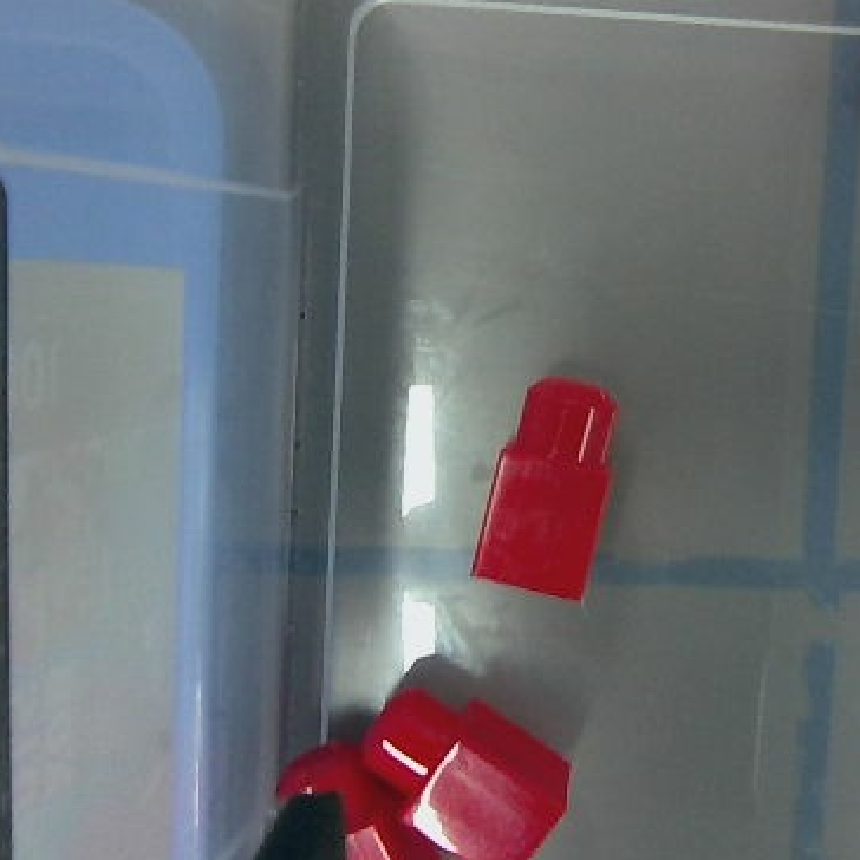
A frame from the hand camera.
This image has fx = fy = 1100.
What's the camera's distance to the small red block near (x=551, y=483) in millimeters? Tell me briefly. It's about 294 mm away.
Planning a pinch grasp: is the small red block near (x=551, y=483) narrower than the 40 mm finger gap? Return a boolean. True
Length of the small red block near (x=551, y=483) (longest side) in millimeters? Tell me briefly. Around 57 mm, longest side.
